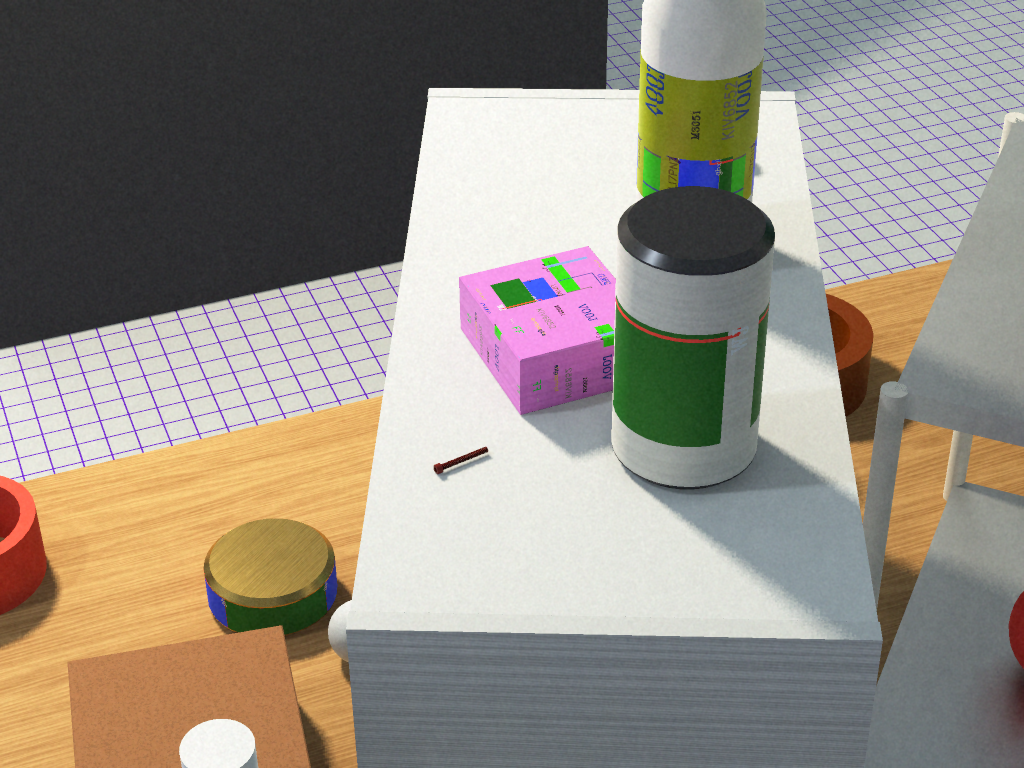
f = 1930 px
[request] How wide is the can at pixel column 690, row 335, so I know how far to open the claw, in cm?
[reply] Around 6.4 cm.
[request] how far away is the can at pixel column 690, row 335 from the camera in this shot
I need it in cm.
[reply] Around 80.1 cm.
